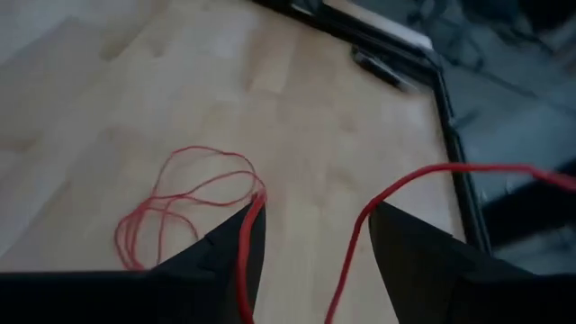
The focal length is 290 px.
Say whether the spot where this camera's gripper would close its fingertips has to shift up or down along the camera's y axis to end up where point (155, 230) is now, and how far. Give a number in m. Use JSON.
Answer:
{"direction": "down", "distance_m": 0.045}

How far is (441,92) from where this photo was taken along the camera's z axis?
0.572m

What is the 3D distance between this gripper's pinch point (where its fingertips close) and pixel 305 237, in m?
0.222

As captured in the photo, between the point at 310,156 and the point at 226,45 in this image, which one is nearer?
the point at 310,156

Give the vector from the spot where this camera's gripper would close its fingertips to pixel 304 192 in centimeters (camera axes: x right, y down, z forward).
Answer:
(0.7, 1.6, 24.5)

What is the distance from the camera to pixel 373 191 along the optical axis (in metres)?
0.391

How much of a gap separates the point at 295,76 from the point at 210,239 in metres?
0.434

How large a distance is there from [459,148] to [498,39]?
3.798 meters

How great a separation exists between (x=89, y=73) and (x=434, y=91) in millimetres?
587

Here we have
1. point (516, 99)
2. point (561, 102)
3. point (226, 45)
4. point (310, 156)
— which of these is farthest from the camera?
point (561, 102)

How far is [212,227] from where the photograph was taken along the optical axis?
295 millimetres

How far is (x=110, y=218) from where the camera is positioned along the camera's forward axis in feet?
0.879

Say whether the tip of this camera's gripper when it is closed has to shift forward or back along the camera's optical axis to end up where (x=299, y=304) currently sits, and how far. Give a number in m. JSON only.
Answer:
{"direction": "forward", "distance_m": 0.171}

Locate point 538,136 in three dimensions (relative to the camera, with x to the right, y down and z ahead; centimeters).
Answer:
(206.0, -22.6, 240.2)

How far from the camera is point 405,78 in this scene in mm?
563

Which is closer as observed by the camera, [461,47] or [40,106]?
[40,106]

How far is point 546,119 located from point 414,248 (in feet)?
11.372

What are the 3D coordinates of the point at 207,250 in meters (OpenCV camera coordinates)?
(-0.019, 0.020, 0.067)

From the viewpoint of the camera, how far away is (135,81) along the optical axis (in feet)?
1.192

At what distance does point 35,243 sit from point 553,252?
223.0 centimetres

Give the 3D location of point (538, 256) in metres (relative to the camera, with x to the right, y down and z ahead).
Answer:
(1.354, 0.510, 1.579)

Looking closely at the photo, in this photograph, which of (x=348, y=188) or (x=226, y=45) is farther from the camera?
(x=226, y=45)

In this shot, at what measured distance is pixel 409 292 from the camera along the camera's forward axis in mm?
76

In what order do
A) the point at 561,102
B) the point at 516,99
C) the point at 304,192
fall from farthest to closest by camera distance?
the point at 561,102 → the point at 516,99 → the point at 304,192

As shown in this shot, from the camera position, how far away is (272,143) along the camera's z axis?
1.247ft

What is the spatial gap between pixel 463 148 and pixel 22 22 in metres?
0.647

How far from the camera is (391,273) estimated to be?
86 millimetres
